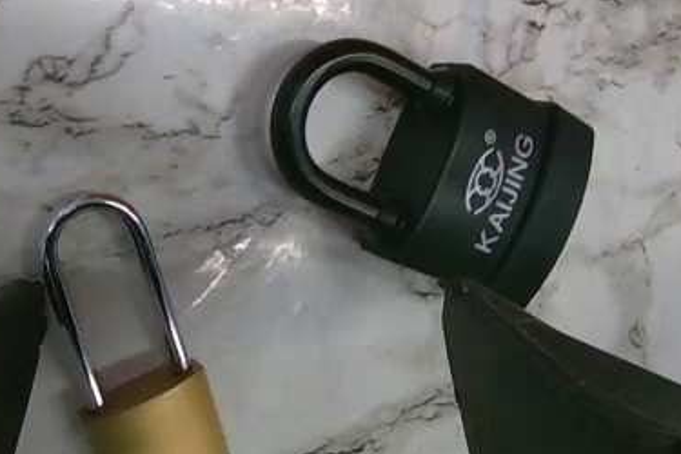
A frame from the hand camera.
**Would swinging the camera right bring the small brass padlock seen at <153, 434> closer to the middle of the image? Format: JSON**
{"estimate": "no"}

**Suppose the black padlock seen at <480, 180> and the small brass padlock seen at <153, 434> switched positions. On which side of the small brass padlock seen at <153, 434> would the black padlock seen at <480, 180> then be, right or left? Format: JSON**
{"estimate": "left"}

